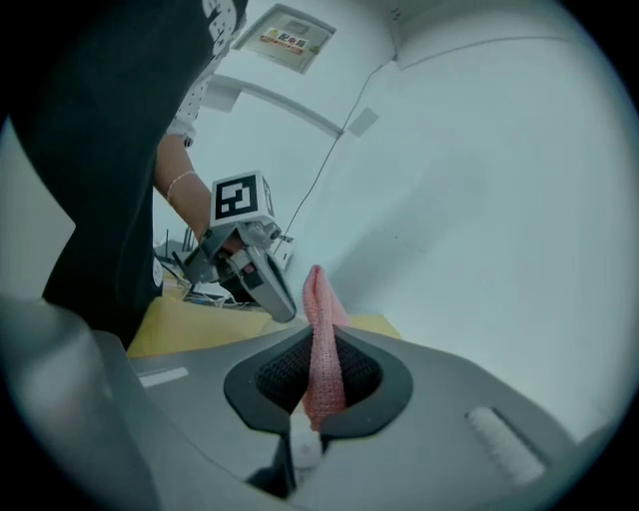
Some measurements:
Prompt: How far off is the spot at pixel x=452, y=183 from the spot at pixel x=367, y=153, in centimeters? No need to be exact.
Response: 53 cm

Prompt: Compute the depth of the spot at pixel x=452, y=183 in camera coordinates. I need it in centimeters. No need to be exact.
Response: 35 cm

Prompt: is the spot at pixel x=307, y=341 behind the spot at pixel x=267, y=304 depth-wise
Yes or no?
Response: No

Prompt: At what distance from the camera does the spot at pixel x=236, y=326 appear, in centimeters? No need to be exact.
Response: 23 cm

